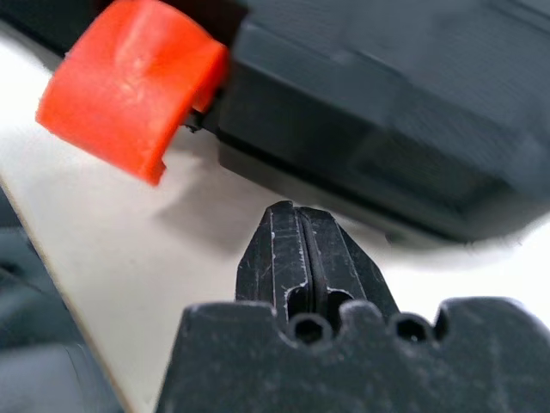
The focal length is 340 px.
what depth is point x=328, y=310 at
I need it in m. Approx. 0.062 meters
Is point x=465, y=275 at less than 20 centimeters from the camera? Yes
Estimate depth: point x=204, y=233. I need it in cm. Approx. 11.8 centimeters
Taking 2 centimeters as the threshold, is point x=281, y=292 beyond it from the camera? Yes
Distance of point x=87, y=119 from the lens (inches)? Approx. 2.6 inches
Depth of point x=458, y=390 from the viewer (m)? Approx. 0.042 meters
